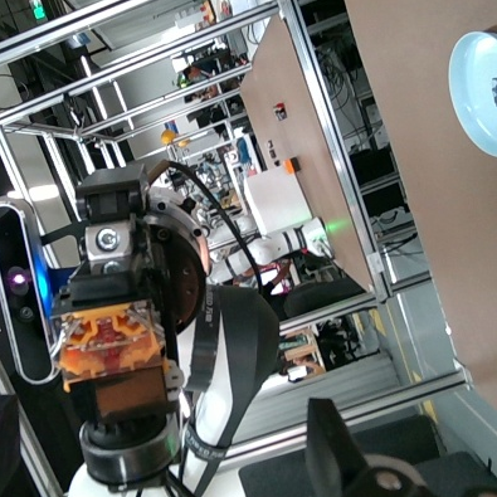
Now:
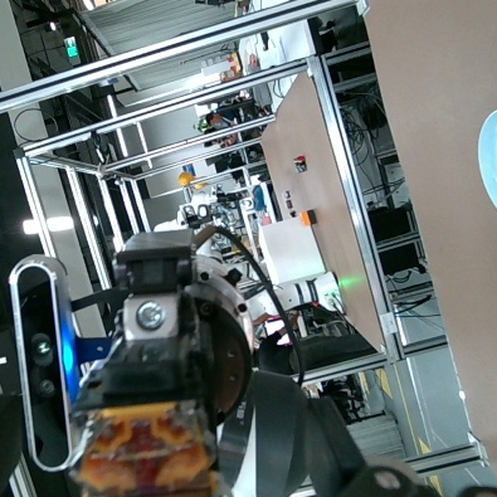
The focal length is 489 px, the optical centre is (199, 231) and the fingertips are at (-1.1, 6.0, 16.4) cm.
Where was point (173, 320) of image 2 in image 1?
[126, 241]
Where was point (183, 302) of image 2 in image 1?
[137, 228]
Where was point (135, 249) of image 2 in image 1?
[90, 185]
